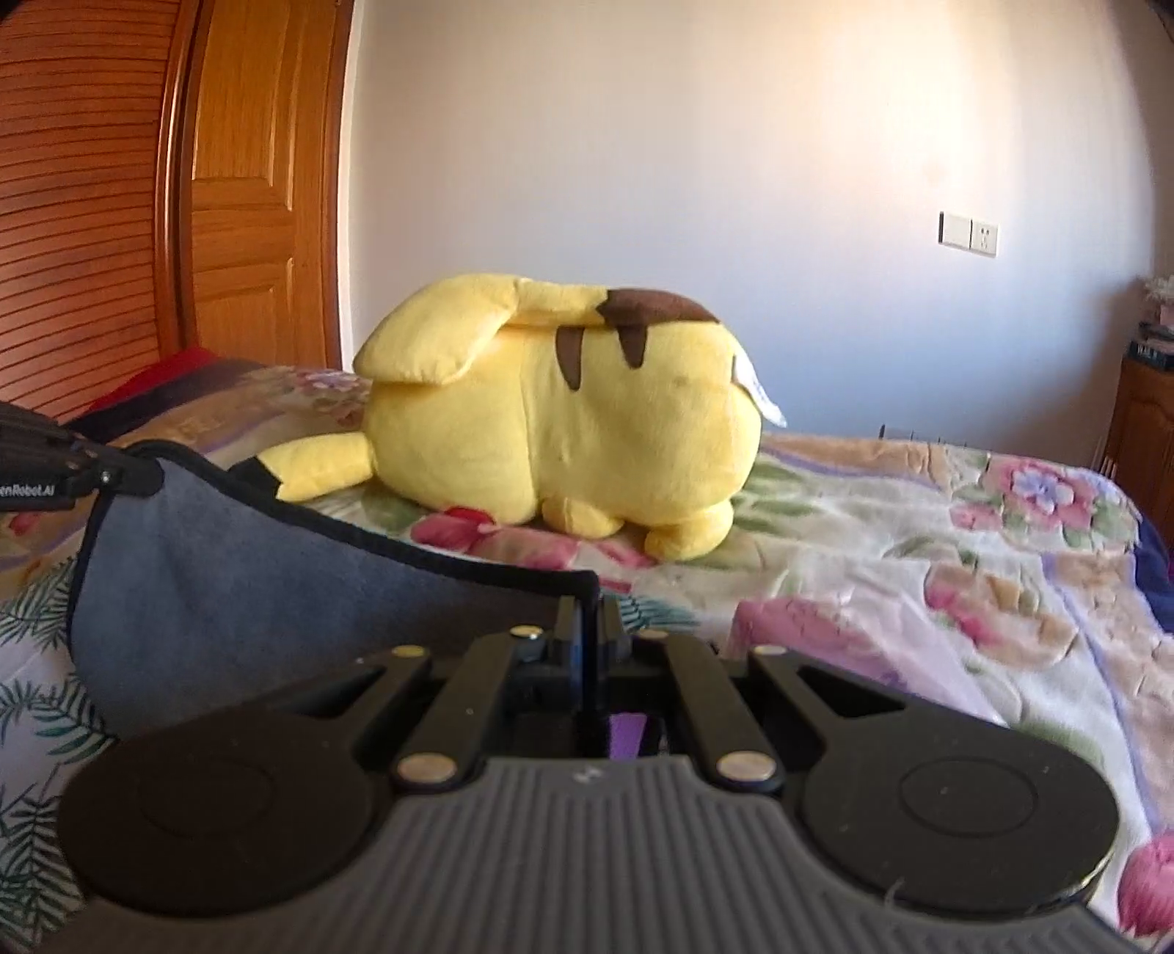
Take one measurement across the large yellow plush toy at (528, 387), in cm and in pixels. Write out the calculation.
Actual size ~ 21.6 cm
Edge pixels: (507, 523), (545, 282)
Size in the image = sqrt((545 - 507)**2 + (523 - 282)**2) = 244 px
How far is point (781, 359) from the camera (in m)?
1.33
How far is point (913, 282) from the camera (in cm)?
112.8
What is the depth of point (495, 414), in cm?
45.8
